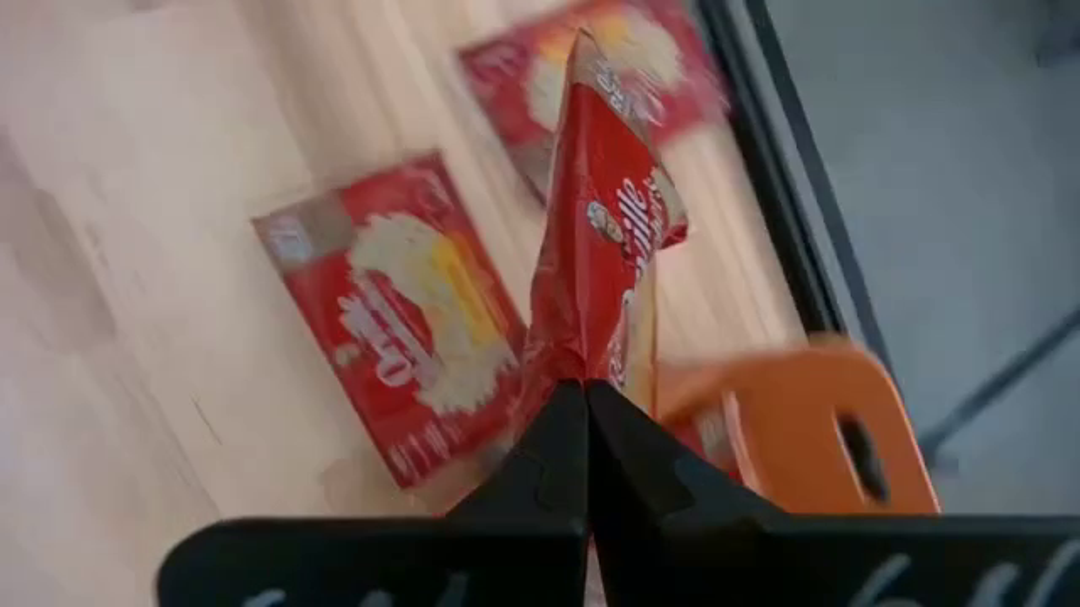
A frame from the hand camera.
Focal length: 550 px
Distance to the camera of the red popcorn packet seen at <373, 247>, compared with the red popcorn bag seen at <616, 216>: farther.
For horizontal centring in the image, the red popcorn packet has to move to the right.
Carrying the red popcorn packet to the red popcorn bag seen at <616, 216> means a horizontal move to the right in the frame.
